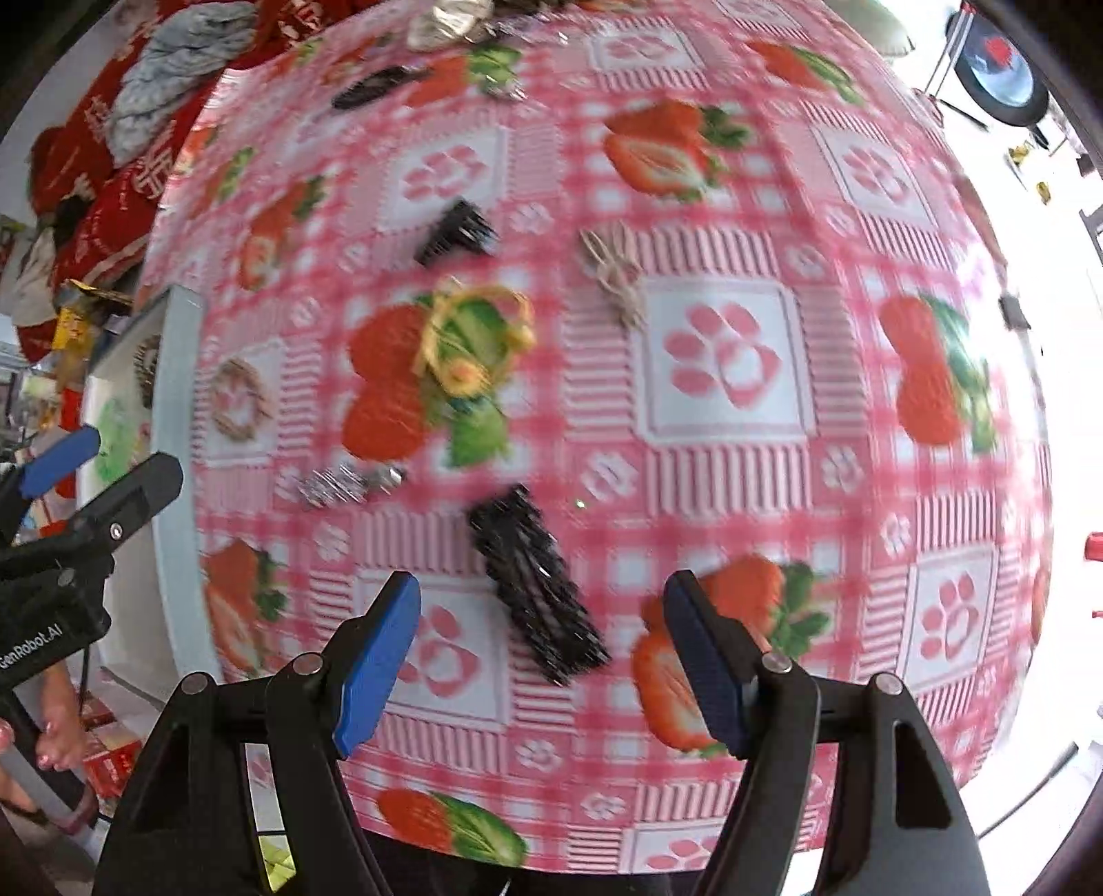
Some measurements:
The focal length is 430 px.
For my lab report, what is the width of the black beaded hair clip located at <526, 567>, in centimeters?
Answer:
approximately 2.7 cm
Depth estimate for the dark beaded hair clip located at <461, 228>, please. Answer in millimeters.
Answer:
approximately 167 mm
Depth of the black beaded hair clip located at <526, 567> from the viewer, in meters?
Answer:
approximately 0.156 m
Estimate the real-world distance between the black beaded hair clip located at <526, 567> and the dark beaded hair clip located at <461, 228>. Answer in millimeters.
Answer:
approximately 149 mm
